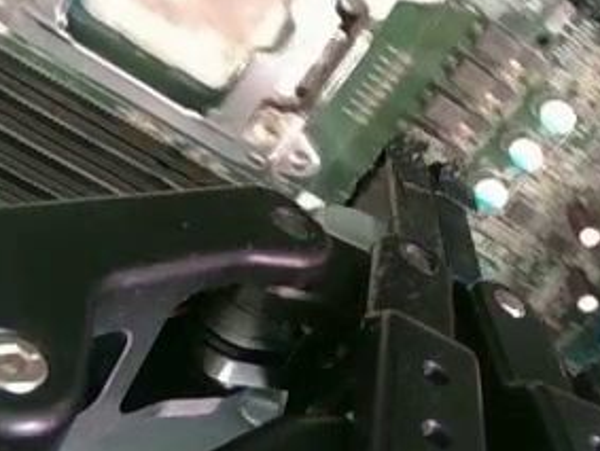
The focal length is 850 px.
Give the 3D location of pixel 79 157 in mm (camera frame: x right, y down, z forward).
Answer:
(-57, -18, 223)

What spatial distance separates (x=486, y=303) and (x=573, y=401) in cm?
2.5

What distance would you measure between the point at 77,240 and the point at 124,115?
0.134 metres

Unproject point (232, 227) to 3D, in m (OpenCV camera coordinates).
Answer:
(-0.008, 0.000, 0.104)

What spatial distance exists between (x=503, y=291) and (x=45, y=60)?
0.137 meters

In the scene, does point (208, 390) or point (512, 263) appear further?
point (512, 263)

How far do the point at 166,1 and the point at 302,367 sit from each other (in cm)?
11.3

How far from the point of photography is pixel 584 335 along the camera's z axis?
246 mm

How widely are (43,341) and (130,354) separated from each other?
22mm

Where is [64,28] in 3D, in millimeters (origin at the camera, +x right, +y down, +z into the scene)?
(-55, -47, 203)

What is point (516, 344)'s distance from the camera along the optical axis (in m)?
0.112

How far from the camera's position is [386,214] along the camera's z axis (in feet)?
0.452

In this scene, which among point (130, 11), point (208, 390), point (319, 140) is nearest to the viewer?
point (208, 390)

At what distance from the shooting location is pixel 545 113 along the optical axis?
20.5 cm

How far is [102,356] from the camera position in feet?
0.307

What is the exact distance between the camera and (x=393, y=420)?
80 millimetres

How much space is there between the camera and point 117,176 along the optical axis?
22.6 cm

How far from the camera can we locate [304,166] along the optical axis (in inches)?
8.82

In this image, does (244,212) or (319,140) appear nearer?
(244,212)

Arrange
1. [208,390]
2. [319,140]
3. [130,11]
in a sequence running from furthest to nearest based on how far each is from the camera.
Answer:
[319,140] > [130,11] > [208,390]

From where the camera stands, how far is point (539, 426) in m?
0.092

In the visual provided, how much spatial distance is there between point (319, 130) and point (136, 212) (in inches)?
4.93

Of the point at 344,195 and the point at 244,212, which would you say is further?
the point at 344,195
